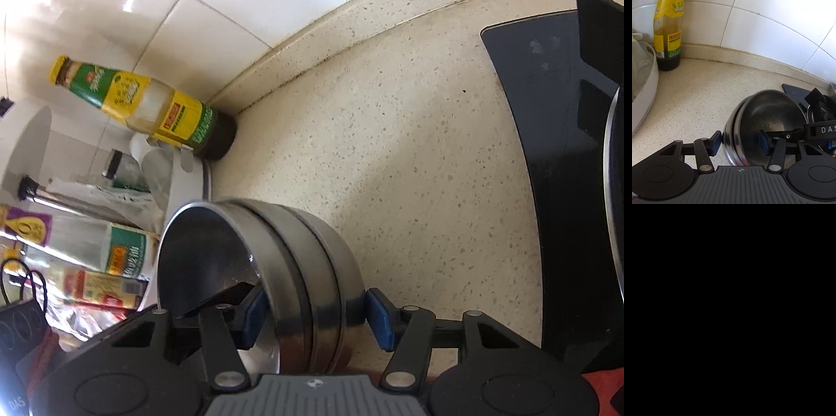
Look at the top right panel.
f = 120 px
the spot at pixel (806,148) depth estimate - 8 centimeters
farther of the spot at pixel (662,109) and the spot at pixel (795,63) - The spot at pixel (795,63)
distance from camera to the sauce bottle at pixel (668,36) - 19 centimeters
